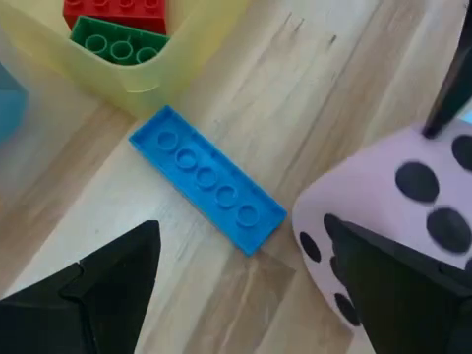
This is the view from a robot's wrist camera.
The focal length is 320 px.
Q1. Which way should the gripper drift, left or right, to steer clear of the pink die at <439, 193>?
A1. left

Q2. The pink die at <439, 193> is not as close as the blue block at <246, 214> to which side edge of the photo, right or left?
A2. left

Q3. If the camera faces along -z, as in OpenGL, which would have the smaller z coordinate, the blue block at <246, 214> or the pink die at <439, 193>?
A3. the blue block

